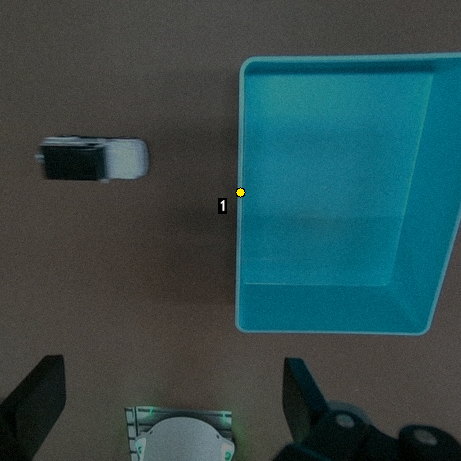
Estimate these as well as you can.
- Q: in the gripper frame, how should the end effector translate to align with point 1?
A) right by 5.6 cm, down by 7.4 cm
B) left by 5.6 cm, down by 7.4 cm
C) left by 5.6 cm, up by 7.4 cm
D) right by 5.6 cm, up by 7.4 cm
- D) right by 5.6 cm, up by 7.4 cm
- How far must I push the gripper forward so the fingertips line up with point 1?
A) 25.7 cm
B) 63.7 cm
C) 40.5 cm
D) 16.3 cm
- A) 25.7 cm
